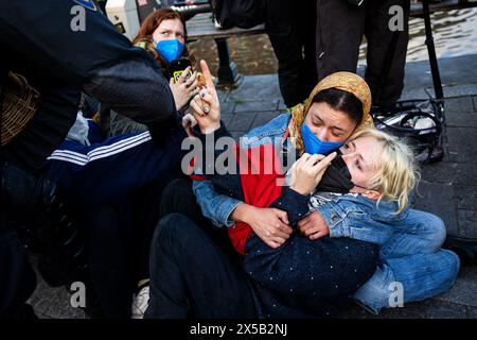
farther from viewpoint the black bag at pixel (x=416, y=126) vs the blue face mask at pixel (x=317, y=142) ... The black bag.
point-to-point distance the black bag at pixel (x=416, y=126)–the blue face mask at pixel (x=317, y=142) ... 0.7 meters.
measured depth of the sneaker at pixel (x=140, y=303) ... 2.1 meters.
